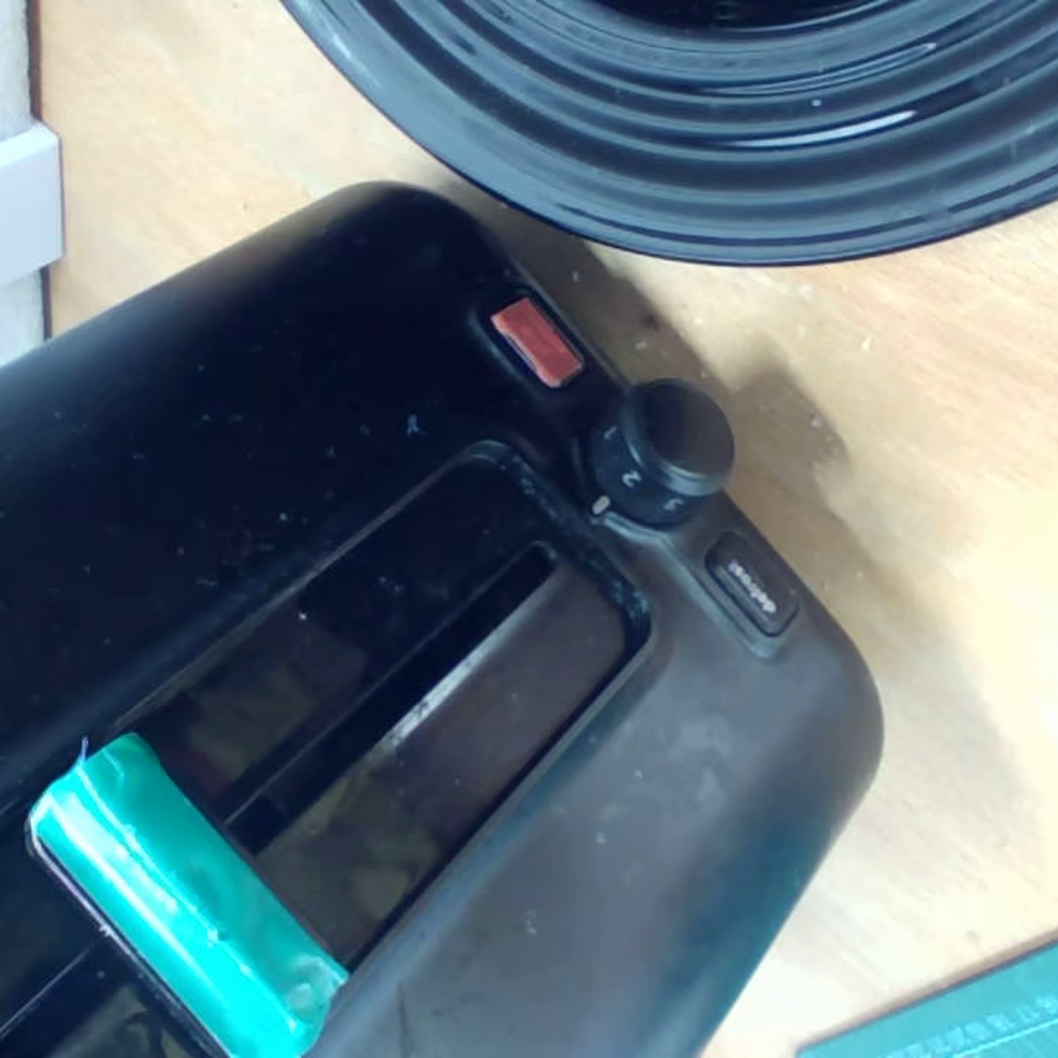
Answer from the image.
**i wonder if the black knob seen at (660,453) is wider than 0.02 m
a: No
b: Yes**
b

**How far from the camera would you say the black knob seen at (660,453) is?
a: 0.266 m
b: 0.132 m
c: 0.033 m
d: 0.066 m**
a

**Checking: how far is the small dark button seen at (753,578) from my camera right now?
a: 0.496 m
b: 0.288 m
c: 1.466 m
d: 0.853 m**
b

